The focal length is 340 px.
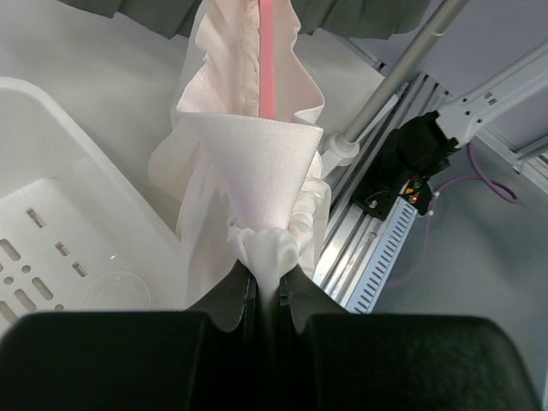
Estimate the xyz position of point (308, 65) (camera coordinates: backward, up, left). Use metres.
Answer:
(-0.657, 0.283, -0.066)

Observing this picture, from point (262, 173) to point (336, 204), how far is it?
0.466m

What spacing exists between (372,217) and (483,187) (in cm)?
30.2

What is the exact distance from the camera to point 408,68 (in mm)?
411

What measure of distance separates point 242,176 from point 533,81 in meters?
0.438

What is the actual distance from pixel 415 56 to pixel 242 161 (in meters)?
0.371

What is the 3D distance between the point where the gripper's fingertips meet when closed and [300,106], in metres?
0.067

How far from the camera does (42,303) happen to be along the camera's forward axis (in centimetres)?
35.9

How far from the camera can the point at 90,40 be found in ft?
1.711

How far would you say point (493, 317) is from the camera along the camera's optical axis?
1.909 feet

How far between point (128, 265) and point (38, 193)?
13.8 cm

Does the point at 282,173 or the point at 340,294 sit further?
the point at 340,294

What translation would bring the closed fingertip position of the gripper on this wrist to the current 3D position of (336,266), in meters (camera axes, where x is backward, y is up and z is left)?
(-0.367, -0.070, -0.097)

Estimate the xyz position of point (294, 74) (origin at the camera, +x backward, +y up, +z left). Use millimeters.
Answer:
(-159, 64, -9)

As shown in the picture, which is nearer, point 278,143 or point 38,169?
point 278,143

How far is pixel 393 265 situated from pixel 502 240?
0.277 metres

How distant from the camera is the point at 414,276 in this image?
0.559 metres

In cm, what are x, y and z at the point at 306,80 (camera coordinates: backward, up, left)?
(-15.4, 5.9, -1.5)

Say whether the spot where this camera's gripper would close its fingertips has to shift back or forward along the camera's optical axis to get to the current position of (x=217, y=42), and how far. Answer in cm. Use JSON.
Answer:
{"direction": "forward", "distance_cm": 2.5}

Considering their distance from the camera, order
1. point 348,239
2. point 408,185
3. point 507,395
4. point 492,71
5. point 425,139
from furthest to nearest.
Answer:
point 492,71
point 408,185
point 348,239
point 425,139
point 507,395

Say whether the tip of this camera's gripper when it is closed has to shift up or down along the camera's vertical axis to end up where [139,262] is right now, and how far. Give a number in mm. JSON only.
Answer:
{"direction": "down", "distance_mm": 47}

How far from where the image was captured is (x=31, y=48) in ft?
1.590

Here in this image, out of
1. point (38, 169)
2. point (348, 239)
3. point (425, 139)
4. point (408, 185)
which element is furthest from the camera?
point (408, 185)

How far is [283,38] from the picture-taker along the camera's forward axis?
0.568 feet

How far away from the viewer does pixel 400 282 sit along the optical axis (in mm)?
546

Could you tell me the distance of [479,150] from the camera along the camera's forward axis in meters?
0.735

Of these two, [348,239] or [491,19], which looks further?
[491,19]
